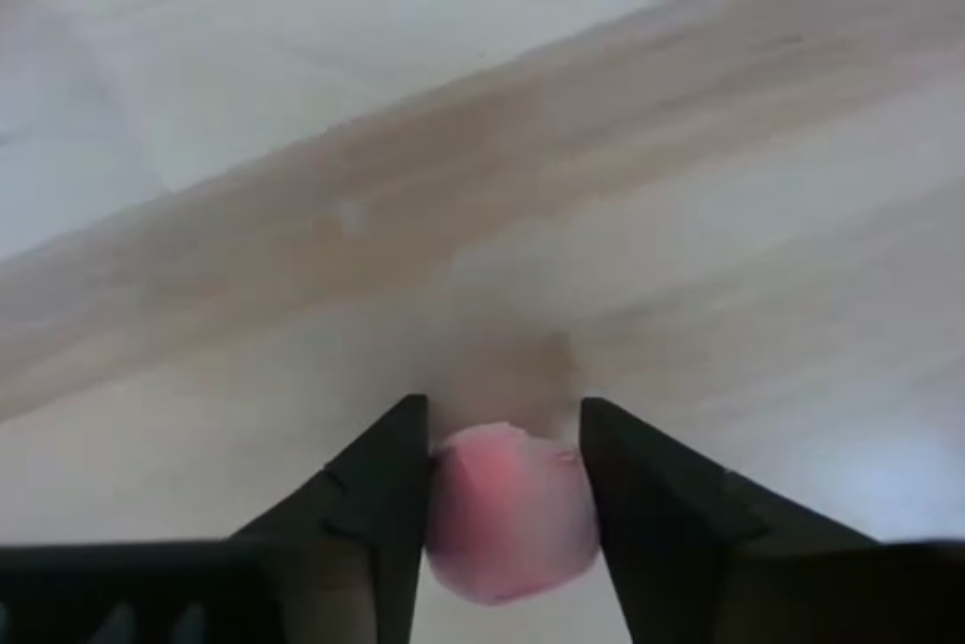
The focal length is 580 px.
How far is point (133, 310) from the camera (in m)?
0.10
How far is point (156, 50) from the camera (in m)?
0.09
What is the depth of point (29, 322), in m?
0.10
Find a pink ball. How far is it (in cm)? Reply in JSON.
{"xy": [513, 528], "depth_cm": 8.9}
